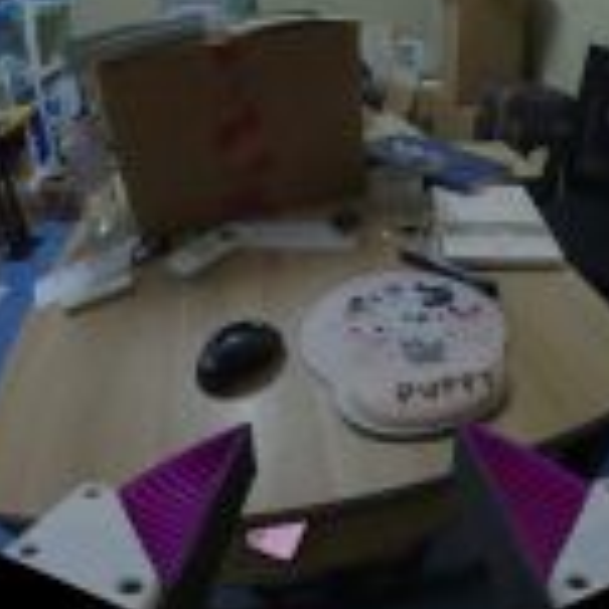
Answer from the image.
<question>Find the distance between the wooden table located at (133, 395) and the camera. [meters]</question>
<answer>roughly 0.455 meters</answer>
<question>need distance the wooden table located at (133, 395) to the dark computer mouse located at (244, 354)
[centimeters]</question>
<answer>roughly 13.6 centimeters</answer>
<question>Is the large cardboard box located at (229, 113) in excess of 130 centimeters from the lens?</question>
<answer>no</answer>
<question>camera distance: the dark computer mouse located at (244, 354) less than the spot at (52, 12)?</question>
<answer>yes</answer>
